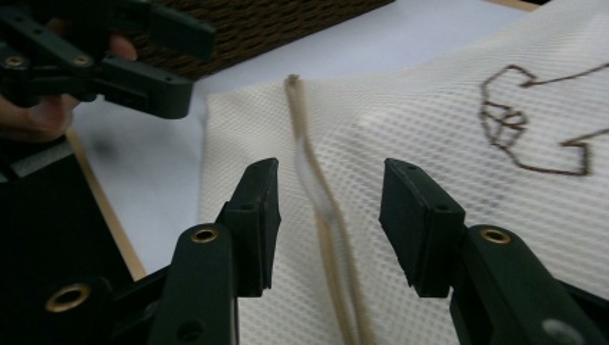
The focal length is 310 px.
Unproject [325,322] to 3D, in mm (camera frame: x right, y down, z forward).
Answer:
(10, 73, 150)

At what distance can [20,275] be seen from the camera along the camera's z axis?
182 mm

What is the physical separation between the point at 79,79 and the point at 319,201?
150 mm

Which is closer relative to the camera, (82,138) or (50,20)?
(50,20)

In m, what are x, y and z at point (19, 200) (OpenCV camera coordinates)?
(-0.201, 0.020, 0.219)

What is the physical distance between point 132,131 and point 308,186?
167 mm

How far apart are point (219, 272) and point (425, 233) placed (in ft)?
0.155

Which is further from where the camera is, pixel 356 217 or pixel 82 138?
pixel 82 138

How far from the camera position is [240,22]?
30.6 centimetres

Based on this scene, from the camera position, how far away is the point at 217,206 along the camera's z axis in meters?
0.206

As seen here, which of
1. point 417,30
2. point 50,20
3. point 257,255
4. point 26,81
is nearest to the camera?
point 257,255

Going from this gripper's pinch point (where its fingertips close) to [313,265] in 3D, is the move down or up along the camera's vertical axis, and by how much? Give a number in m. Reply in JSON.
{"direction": "down", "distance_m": 0.043}

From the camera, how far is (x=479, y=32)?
350 mm

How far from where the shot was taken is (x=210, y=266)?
6.2cm

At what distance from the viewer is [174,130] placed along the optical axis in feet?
0.867

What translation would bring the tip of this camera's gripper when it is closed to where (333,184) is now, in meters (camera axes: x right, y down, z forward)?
(0.011, 0.002, 0.091)

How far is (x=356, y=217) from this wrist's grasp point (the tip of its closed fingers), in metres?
0.076

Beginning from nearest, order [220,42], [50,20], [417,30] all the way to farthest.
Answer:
[50,20], [220,42], [417,30]

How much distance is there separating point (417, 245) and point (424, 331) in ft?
0.293

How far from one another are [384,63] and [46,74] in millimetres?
272

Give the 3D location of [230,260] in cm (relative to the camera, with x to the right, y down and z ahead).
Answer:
(-1.5, 1.8, 6.3)

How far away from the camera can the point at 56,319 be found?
2.03 inches

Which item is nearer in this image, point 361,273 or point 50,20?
point 361,273

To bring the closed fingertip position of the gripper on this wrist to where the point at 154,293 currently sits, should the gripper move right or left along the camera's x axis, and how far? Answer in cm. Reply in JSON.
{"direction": "left", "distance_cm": 4.2}

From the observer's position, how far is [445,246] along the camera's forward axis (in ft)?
0.238

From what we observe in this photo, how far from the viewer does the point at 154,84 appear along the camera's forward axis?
182 millimetres
